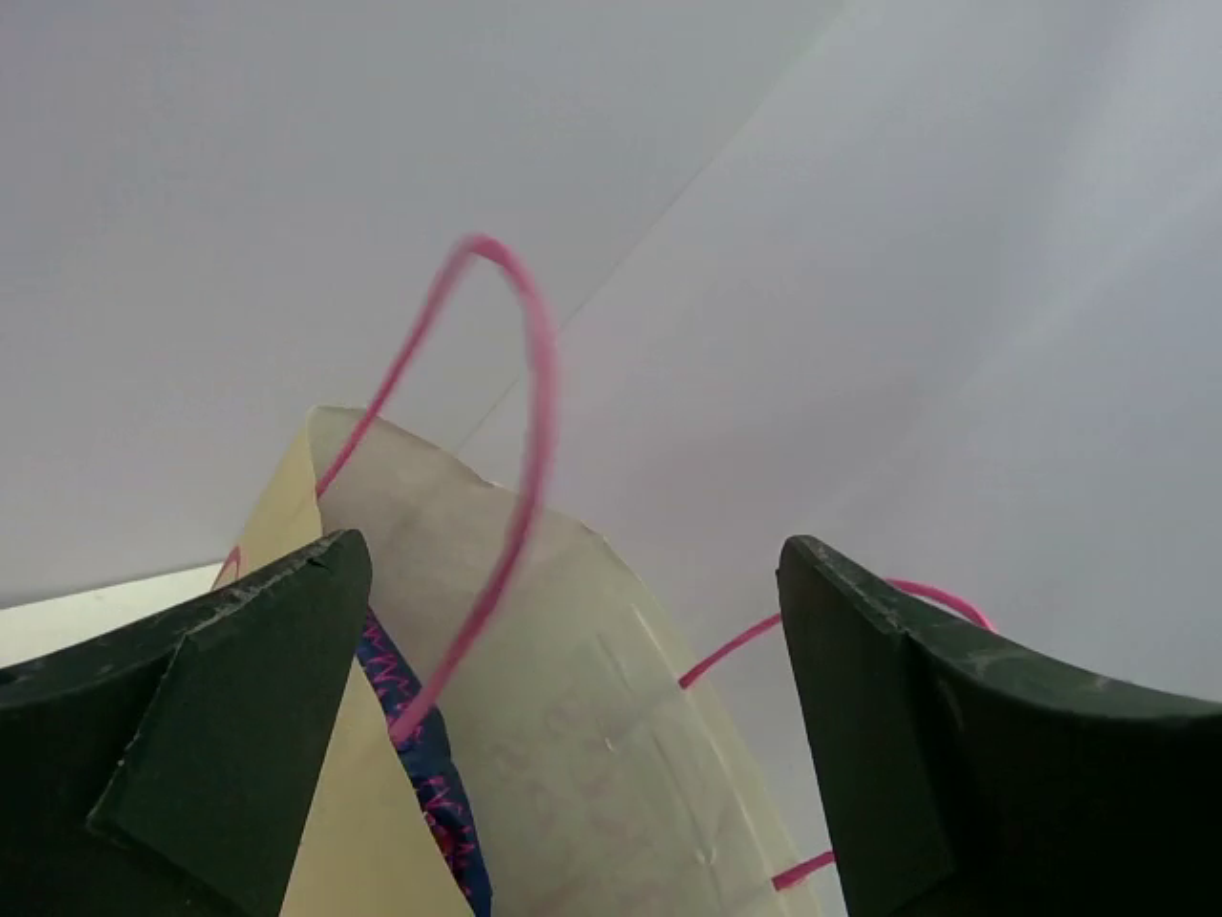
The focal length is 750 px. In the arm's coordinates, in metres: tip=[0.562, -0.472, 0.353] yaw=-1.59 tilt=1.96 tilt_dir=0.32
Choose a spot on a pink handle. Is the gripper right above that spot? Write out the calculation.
Pink handle: pixel (478, 247)
Going straight down, the gripper lands at: (378, 760)
Gap right in the picture ~ -0.072 m (measured in the arm's xy plane; from this camera angle, the point appears right of the landing spot)
Gap up in the picture ~ 0.339 m
Picture right, in the arm's axes = (cos(yaw), sin(yaw)) = (cos(-1.59), sin(-1.59)) = (-0.019, -1.000)
Picture up, in the arm's axes = (-sin(yaw), cos(yaw)) = (1.000, -0.019)
Move = gap right * picture right + gap up * picture up = -0.072 * (-0.019, -1.000) + 0.339 * (1.000, -0.019) = (0.340, 0.066) m
New position = tip + move = (0.562, -0.472) + (0.340, 0.066) = (0.902, -0.406) m
Distance to move = sqrt(0.340**2 + 0.066**2) = 0.346 m
Lined up (within 0.02 m)? 0.346 >= 0.02, so no
